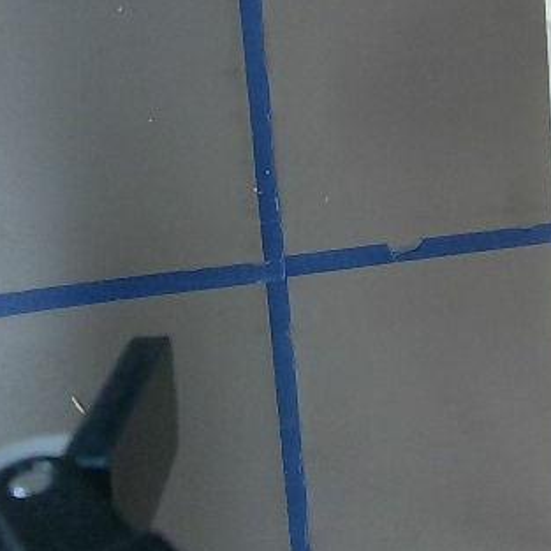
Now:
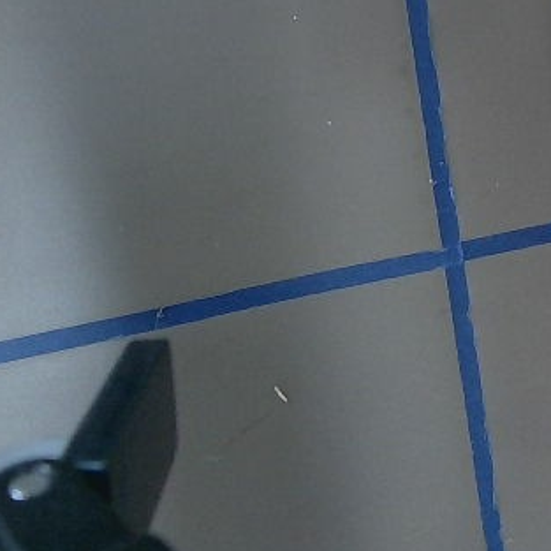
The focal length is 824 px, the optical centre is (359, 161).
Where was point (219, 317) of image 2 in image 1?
[17, 316]
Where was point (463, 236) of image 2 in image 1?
[288, 251]
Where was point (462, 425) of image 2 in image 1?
[276, 452]
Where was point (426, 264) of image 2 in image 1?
[246, 278]
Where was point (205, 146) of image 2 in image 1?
[15, 135]
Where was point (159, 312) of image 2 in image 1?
out of view
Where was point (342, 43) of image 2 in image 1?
[169, 39]
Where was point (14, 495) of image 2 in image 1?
on the gripper
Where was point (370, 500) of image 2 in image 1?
[171, 527]
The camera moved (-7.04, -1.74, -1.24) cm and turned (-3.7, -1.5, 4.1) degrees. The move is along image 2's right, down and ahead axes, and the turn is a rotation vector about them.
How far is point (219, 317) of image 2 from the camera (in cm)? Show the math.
Same point in image 1: (17, 316)
Lens distortion: small
With the camera's turn undone = (17, 316) rotated by (3.7, 1.5, -4.1) degrees = (55, 283)
Disparity in x = 55 − 219 = -164 px
Pixels from centre = 55 − 359 = -304 px
Depth = (focal length × move right − pixels from centre × move ahead) ÷ disparity = (824 × (-7.04) − (-304) × (-1.24)) ÷ (-164) = (-5800.96 − 376.96) ÷ (-164) = -6177.92 ÷ (-164) = 37.7 cm
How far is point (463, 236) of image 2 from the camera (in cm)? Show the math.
Same point in image 1: (288, 251)
Lens distortion: small
With the camera's turn undone = (288, 251) rotated by (3.7, 1.5, -4.1) degrees = (315, 201)
Disparity in x = 315 − 463 = -148 px
Pixels from centre = 315 − 359 = -44 px
Depth = (focal length × move right − pixels from centre × move ahead) ÷ disparity = (824 × (-7.04) − (-44) × (-1.24)) ÷ (-148) = (-5800.96 − 54.56) ÷ (-148) = -5855.52 ÷ (-148) = 39.6 cm
